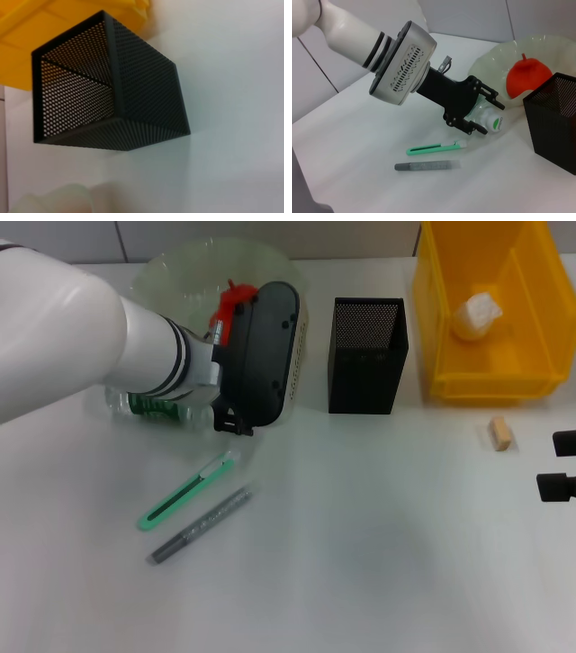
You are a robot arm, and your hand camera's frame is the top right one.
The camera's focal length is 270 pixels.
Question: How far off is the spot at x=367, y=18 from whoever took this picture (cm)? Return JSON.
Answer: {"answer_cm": 89.3}

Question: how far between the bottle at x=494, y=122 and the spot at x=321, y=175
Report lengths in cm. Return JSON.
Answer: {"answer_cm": 39.3}

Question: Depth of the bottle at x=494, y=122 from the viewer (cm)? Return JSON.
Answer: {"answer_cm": 45.7}

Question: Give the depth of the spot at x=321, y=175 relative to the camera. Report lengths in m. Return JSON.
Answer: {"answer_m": 0.590}

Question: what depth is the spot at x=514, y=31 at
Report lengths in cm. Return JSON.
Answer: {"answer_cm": 68.9}

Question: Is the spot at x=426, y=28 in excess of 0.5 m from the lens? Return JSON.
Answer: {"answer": true}

